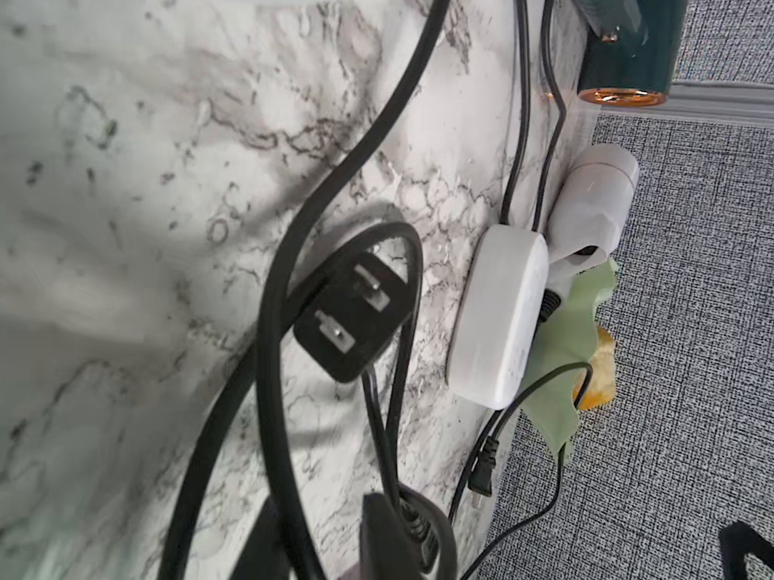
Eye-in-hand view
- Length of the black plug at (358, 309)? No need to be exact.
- 3 centimeters
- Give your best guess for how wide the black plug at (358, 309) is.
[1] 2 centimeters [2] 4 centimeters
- [1]
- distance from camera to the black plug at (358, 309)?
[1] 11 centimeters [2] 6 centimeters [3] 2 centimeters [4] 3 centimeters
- [1]
